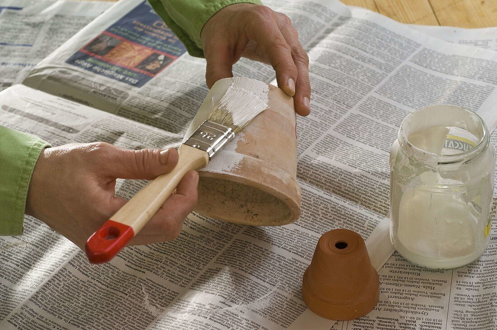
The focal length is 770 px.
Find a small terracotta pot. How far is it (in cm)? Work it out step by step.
Position in the image: (254, 166)
Endpoints: (244, 224), (268, 84)
Apparent size = √((268 − 244)² + (224 − 84)²) = 142 px
Physical size ≈ 13.2 cm
Distance from the camera = focal length × physical size ÷ apparent size = 770 × 13.2 ÷ 142 = 71.6 cm
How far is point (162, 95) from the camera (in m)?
0.999
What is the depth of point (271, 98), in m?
0.734
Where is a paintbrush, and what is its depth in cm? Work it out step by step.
Position in the image: (167, 183)
Endpoints: (90, 260), (252, 93)
Apparent size = √((252 − 90)² + (260 − 93)²) = 233 px
Physical size ≈ 19.8 cm
Distance from the camera = focal length × physical size ÷ apparent size = 770 × 19.8 ÷ 233 = 65.4 cm
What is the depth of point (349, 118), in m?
0.926
